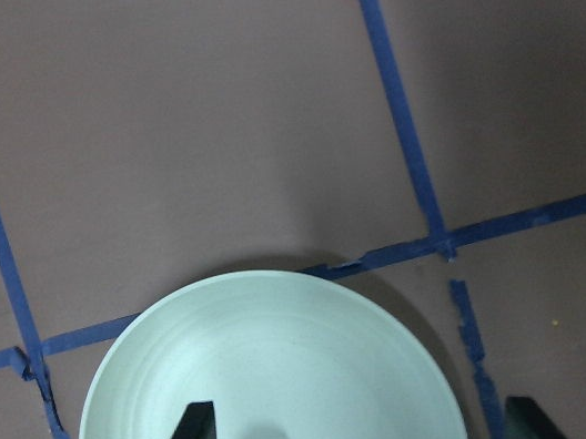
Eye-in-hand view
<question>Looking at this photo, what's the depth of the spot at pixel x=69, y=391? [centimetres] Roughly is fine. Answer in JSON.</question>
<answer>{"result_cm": 30}</answer>
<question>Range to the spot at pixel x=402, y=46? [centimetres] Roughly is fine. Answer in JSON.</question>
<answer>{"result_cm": 27}</answer>
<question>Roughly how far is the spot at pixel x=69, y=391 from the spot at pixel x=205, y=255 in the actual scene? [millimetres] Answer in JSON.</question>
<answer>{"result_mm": 113}</answer>
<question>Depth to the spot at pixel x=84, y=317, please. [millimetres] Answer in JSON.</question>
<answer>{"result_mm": 297}</answer>
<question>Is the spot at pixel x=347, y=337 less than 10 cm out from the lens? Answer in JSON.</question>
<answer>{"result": false}</answer>
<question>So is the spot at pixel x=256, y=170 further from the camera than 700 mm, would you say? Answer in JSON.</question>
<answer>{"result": false}</answer>
